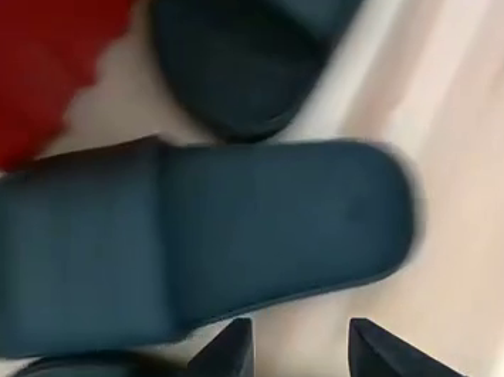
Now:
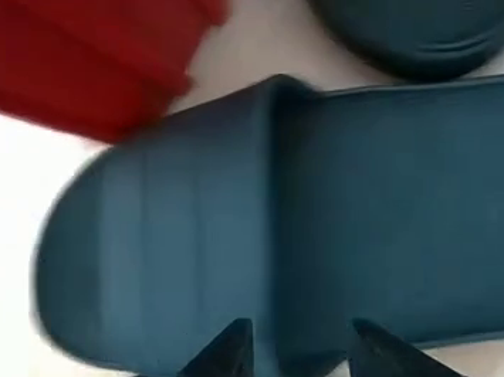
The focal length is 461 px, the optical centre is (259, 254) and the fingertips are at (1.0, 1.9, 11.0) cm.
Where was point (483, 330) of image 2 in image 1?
[288, 291]
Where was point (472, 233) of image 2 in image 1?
[276, 234]
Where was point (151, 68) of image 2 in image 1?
[40, 116]
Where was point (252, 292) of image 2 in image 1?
[150, 283]
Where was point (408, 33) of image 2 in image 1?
[233, 113]
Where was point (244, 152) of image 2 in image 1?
[137, 184]
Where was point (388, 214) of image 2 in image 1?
[227, 225]
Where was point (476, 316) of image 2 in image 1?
[283, 283]
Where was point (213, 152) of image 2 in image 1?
[112, 183]
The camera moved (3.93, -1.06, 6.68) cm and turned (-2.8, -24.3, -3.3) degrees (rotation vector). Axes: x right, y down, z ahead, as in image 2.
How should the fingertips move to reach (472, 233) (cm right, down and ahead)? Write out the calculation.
Match in image 1: (276, 234)
Lens distortion: small, but there's too little parallax to triangulate reliably
Estimated depth ≈ 13.9 cm
Right of the camera = (x - centre x) * depth / focal length = (472 - 259) * 13.9 / 461 = 6.4 cm
Down from the camera = (y - centre y) * depth / focal length = (233 - 254) * 13.9 / 461 = -0.6 cm
Offset = (right, down, depth) - fingertips = (6.4, -0.6, 13.9) - (1.0, 1.9, 11.0) = (5.4, -2.5, 2.9) cm
Is that point where the fingertips would close? no
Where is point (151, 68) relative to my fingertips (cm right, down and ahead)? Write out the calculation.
Match in image 1: (40, 116)
Lens distortion: small
Corrected for the turn = (40, 116) rotated by (2.8, 24.3, 3.3) degrees = (256, 99)
Shift in x = 256 - 151 = 105 px
Pixels from centre = 256 - 259 = -3 px
Depth = (focal length * move right - pixels from centre * move ahead) / shift = (461 * 3.93 - (-3) * 6.68) / 105 = (1811.73 - (-20.04)) / 105 = 1831.77 / 105 = 17.4 cm
Right of the camera = (x - centre x) * depth / focal length = (151 - 259) * 17.4 / 461 = -4.1 cm
Down from the camera = (y - centre y) * depth / focal length = (68 - 254) * 17.4 / 461 = -7.0 cm
Offset = (right, down, depth) - fingertips = (-4.1, -7.0, 17.4) - (1.0, 1.9, 11.0) = (-5.1, -8.9, 6.4) cm
Is that point where the fingertips would close? no
